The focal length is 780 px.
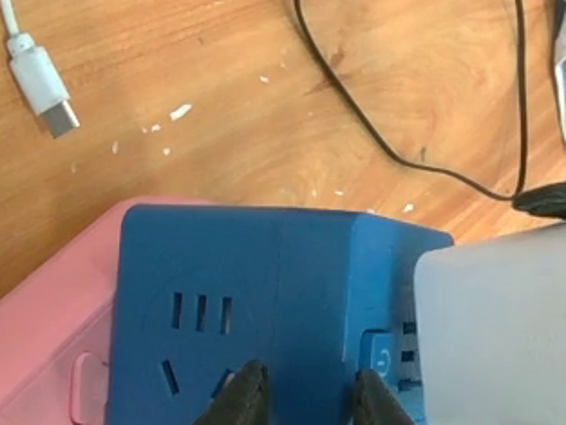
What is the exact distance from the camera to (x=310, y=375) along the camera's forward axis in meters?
0.147

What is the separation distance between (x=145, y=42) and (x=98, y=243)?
0.232ft

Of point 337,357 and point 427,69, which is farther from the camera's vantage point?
point 427,69

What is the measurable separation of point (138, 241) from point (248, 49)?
10.5 centimetres

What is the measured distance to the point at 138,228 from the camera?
17.6 cm

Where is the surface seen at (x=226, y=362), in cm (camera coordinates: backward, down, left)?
(-15.8, 3.1, 1.1)

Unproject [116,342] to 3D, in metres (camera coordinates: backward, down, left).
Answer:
(-0.173, 0.029, 0.037)

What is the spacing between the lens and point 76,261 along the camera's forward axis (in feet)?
0.603

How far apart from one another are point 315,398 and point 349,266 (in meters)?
0.026

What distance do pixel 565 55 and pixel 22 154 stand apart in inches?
12.46

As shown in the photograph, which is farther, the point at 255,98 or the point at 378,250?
the point at 255,98

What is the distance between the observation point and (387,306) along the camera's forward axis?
0.153 m

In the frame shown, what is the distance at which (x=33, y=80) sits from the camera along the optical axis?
0.641ft

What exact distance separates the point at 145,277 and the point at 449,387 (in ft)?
0.228

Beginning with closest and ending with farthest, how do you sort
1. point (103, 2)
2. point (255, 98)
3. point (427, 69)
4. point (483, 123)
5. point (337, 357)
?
point (337, 357) < point (103, 2) < point (255, 98) < point (427, 69) < point (483, 123)

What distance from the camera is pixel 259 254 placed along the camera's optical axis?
157 mm

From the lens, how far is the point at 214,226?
16.4cm

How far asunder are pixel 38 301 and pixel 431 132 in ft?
0.691

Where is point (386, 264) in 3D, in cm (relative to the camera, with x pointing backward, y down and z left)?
(-15.3, 1.0, -2.0)

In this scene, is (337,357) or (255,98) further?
(255,98)

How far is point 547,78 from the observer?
0.422 meters

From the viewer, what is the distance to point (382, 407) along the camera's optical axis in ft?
0.380

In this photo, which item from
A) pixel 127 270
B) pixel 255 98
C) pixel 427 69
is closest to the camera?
pixel 127 270
